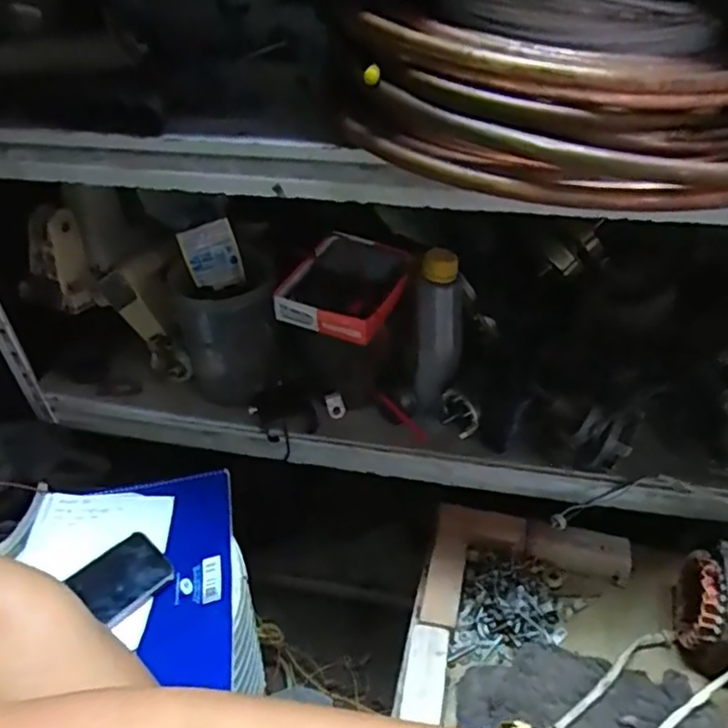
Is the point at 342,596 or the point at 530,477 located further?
the point at 342,596

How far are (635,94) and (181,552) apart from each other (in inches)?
25.87

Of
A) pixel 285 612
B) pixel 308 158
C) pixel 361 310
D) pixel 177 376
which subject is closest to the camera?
pixel 308 158

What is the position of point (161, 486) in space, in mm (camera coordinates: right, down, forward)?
(-260, 157, 792)

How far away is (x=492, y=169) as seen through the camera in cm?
44.7

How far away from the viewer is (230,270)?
2.678ft

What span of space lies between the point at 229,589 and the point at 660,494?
0.514 meters

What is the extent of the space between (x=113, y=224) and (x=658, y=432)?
725 mm

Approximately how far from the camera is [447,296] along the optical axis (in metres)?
0.754

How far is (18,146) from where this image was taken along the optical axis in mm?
556

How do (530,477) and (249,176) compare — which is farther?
(530,477)

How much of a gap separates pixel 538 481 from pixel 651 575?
0.165 metres

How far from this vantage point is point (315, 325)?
72.5 centimetres

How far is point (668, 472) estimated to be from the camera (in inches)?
28.28

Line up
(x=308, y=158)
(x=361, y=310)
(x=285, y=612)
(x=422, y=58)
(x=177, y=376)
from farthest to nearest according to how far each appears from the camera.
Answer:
(x=285, y=612) → (x=177, y=376) → (x=361, y=310) → (x=308, y=158) → (x=422, y=58)

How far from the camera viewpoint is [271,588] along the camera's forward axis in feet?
3.390

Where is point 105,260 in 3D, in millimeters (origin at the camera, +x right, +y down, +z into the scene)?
(-351, -140, 837)

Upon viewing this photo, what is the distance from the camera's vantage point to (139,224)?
80.3cm

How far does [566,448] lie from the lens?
707 millimetres

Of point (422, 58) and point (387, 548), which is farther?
point (387, 548)

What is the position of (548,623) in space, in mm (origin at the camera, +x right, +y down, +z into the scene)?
(207, 291, 692)

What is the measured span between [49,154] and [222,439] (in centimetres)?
40.2

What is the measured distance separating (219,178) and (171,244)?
25.1cm
